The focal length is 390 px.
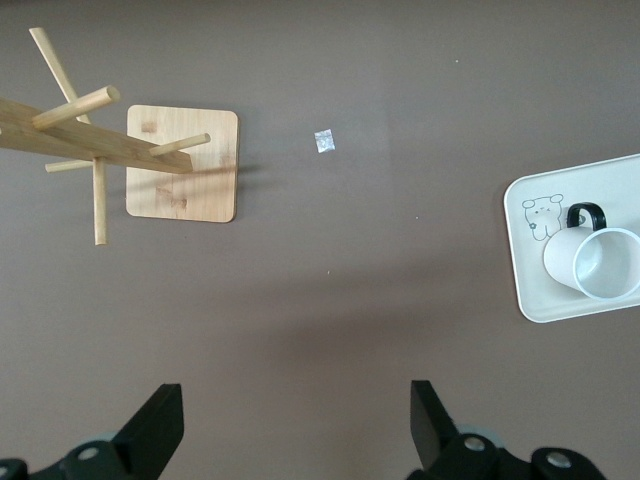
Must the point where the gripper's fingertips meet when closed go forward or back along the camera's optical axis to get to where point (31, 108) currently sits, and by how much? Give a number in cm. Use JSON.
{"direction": "forward", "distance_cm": 10.2}

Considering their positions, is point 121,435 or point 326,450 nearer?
point 121,435

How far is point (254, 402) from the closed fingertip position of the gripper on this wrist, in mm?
492

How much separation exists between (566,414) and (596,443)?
0.07 meters

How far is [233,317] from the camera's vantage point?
1.950 ft

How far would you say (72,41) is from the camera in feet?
1.82

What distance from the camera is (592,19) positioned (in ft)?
1.76

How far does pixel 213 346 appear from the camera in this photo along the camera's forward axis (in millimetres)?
600

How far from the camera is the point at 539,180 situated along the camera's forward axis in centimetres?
56.0

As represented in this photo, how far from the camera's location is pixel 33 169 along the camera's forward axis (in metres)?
0.58

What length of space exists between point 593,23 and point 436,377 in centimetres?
55.5

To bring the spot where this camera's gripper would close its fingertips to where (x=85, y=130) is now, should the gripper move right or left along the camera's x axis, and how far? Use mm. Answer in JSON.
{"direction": "left", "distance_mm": 191}

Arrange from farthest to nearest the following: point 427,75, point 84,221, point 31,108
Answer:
point 84,221 → point 427,75 → point 31,108

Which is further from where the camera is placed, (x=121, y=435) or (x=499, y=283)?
(x=499, y=283)

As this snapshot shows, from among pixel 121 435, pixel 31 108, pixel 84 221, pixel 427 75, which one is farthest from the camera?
pixel 84 221

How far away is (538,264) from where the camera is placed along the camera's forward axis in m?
0.57

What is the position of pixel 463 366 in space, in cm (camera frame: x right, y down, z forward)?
(21.6, 18.8, 59.4)

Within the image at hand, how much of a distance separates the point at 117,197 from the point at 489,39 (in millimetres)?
587

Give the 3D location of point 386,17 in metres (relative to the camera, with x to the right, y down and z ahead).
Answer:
(0.089, -0.319, 0.541)

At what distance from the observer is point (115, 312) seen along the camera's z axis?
0.60 m

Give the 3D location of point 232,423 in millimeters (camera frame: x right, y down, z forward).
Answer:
(-144, 285, 613)

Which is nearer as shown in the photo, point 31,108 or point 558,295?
point 31,108

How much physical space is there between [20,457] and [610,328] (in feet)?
3.13

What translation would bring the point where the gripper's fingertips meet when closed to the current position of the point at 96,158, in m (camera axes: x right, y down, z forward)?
(-0.199, -0.141, 0.191)

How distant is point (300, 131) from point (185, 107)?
171 mm

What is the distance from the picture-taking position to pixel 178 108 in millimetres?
557

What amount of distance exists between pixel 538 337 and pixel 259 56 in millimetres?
588
